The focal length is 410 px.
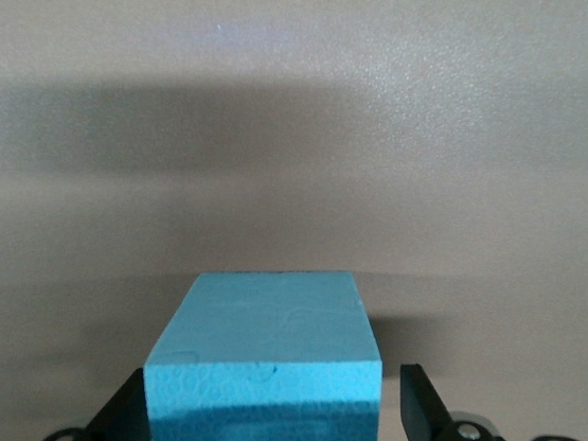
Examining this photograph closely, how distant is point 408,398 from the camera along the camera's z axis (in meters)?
0.135

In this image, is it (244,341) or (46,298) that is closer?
(244,341)

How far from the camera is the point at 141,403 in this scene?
133 millimetres

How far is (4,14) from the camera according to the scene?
0.449 feet

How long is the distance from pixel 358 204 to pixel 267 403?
0.078m

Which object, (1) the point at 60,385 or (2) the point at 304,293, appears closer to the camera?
(2) the point at 304,293

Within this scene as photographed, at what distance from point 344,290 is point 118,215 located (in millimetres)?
87

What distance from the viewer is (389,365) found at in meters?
0.168

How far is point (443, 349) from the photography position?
0.166 metres

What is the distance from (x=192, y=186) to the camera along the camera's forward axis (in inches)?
5.92

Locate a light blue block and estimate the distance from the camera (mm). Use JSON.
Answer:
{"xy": [264, 372], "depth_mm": 101}

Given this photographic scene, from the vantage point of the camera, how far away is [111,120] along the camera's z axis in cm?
14.5

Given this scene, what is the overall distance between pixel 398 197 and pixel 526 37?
0.069 m

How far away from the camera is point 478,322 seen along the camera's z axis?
163 mm

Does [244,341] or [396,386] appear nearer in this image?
[244,341]

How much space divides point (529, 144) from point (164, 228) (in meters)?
0.137

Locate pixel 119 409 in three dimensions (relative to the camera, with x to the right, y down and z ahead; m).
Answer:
(-0.051, 0.055, 0.120)

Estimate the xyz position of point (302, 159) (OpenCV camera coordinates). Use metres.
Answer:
(0.003, -0.022, 0.148)
